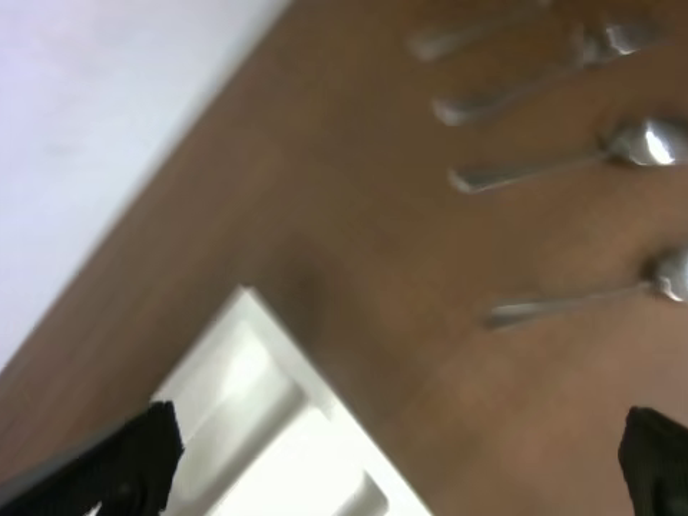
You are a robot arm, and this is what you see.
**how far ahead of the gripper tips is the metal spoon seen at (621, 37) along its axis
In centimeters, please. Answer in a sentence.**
In the gripper's forward direction, the gap from the tips to the metal spoon seen at (621, 37) measures 33.8cm.

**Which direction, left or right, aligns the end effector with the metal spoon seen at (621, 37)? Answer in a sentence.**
The metal spoon seen at (621, 37) is positioned to the gripper's right.

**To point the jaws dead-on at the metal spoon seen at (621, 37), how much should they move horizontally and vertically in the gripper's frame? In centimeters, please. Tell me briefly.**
The gripper should go 17.8cm right and 7.7cm up.

